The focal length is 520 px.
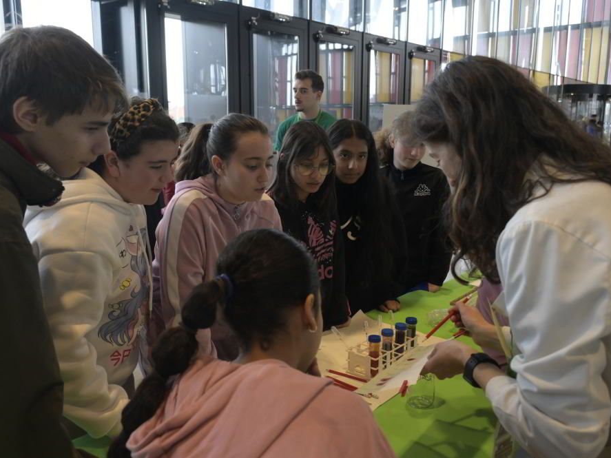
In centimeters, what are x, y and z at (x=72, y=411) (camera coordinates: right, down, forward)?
(-45, 35, 99)

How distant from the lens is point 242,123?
63.3 inches

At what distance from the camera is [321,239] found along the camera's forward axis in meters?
1.86

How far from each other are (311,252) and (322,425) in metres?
1.14

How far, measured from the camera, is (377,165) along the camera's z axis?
2.13 metres

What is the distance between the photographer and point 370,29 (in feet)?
17.7

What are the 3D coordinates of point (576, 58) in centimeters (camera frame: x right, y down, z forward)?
(485, -304, 930)

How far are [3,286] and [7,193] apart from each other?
0.45 feet

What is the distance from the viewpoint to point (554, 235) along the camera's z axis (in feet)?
2.53

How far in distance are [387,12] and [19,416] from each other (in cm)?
568

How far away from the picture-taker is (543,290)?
0.78m

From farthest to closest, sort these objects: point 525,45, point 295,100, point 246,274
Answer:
point 525,45
point 295,100
point 246,274

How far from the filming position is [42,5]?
2.92 meters

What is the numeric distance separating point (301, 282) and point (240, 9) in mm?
3566

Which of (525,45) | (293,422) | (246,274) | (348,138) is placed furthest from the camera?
(525,45)

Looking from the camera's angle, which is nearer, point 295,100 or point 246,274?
point 246,274

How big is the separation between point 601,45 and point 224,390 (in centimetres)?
1111

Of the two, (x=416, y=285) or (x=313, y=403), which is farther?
(x=416, y=285)

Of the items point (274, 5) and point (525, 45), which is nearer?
point (274, 5)

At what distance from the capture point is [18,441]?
2.50 ft

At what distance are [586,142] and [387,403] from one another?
713mm

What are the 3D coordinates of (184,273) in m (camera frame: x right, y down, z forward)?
(-0.34, 0.13, 1.45)

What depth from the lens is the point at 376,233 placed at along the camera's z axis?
6.86 ft
